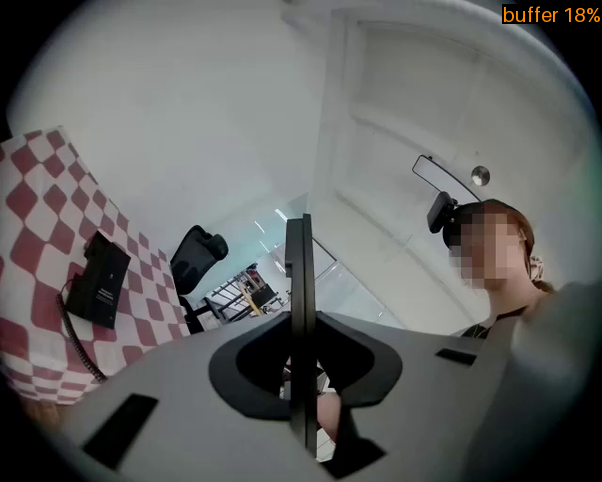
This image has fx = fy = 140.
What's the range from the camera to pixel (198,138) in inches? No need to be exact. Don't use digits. twenty-nine inches
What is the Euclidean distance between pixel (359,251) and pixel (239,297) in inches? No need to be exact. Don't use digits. one hundred four inches
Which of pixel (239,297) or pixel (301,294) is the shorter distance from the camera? pixel (301,294)
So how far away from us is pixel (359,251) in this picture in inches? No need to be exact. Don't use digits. ninety-three inches
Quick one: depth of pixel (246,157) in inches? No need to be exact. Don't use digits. forty-four inches
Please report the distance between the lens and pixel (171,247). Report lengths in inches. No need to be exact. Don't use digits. forty-five inches
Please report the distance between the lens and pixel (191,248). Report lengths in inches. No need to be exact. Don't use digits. thirty-seven inches
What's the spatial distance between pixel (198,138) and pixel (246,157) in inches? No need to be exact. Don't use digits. seventeen inches
